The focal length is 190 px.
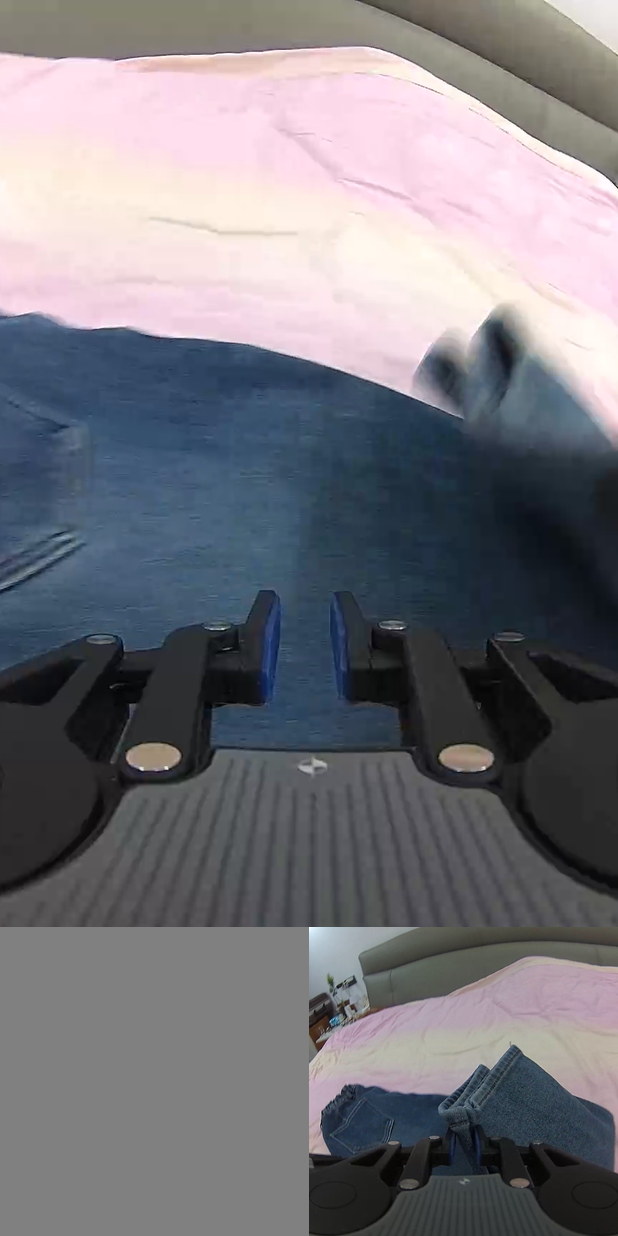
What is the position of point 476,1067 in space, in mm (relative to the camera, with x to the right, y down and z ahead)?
(32, -36, 469)

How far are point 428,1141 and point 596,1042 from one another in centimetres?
54.1

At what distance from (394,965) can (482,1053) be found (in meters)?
1.063

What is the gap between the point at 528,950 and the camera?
77.3cm

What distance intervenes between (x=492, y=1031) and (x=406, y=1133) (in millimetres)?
395

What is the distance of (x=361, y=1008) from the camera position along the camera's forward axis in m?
1.473

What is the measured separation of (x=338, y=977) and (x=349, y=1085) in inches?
62.78

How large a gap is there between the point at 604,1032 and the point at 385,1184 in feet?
2.106

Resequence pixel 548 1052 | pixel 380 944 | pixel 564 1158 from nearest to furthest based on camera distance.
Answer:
pixel 564 1158
pixel 548 1052
pixel 380 944

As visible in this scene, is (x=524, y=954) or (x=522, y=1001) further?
(x=524, y=954)

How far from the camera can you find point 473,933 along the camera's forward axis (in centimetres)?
82.3

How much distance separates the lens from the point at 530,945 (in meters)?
0.763

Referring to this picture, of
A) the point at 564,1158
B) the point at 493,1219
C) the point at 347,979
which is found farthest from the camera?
the point at 347,979

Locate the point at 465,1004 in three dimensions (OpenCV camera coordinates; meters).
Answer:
(0.006, -0.330, 0.748)

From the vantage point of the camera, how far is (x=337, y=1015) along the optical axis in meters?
1.553

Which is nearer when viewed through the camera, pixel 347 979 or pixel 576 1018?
pixel 576 1018

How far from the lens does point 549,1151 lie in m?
0.079

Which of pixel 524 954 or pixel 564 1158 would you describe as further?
pixel 524 954

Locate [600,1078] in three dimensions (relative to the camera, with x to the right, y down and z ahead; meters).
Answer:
(0.316, -0.009, 0.346)

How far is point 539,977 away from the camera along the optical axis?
65.3 centimetres

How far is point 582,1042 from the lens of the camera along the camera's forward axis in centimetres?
44.3

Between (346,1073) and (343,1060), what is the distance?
5.66 inches

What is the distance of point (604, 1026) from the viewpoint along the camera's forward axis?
0.462 meters
